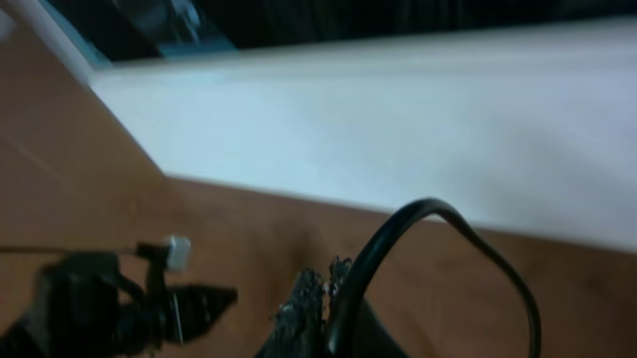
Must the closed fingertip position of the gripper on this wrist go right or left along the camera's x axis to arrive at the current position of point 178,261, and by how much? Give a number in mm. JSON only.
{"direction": "left", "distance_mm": 181}

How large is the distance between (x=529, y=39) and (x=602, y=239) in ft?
1.303

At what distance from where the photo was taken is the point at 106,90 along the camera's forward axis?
845mm

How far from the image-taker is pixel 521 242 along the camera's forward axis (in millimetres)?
610

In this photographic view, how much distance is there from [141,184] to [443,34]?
0.951 meters

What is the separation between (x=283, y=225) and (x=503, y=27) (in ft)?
1.936

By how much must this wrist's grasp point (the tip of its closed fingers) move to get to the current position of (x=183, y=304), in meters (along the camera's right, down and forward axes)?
(-0.162, 0.122, 0.301)

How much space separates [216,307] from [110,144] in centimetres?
72.2

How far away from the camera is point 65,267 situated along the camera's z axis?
322 mm

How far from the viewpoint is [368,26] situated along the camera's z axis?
0.528 m

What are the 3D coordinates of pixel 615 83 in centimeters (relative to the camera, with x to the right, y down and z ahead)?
(35.6, -11.2, 38.0)

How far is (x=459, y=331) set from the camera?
537 mm

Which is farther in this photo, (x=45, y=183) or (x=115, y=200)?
(x=115, y=200)

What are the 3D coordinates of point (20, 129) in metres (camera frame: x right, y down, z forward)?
(-0.693, -0.112, 0.751)

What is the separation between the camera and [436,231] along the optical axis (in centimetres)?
67.5

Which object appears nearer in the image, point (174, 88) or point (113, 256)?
point (113, 256)

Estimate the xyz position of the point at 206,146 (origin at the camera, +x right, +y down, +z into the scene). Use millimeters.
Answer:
(-289, -82, 855)

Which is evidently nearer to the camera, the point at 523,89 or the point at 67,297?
the point at 67,297

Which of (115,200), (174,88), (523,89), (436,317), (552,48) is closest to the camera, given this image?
(552,48)

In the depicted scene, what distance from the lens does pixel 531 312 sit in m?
0.525

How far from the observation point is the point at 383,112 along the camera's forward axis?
1.781 feet

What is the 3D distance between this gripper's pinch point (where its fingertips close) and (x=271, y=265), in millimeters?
664

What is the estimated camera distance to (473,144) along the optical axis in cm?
52.1

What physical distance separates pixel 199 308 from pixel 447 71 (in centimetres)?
46.0

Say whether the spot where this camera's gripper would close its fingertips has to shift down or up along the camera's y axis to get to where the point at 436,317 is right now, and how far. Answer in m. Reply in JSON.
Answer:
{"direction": "down", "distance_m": 0.210}

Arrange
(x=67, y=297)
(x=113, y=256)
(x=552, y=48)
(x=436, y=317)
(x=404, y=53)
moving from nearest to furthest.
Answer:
1. (x=67, y=297)
2. (x=113, y=256)
3. (x=552, y=48)
4. (x=404, y=53)
5. (x=436, y=317)

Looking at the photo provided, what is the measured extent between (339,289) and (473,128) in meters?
0.497
